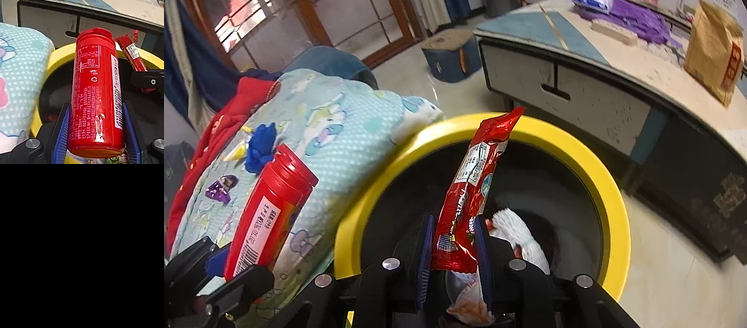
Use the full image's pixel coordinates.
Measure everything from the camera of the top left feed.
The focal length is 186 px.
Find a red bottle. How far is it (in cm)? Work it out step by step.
Location: (96, 93)
Endpoints: (71, 93), (121, 93)
Apparent size = 121 - 71 = 50 px
Real size: about 3.2 cm
Depth = focal length * real size / apparent size = 186 * 3.2 / 50 = 11.9 cm
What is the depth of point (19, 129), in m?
0.16
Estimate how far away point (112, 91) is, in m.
0.12
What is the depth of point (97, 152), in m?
0.10
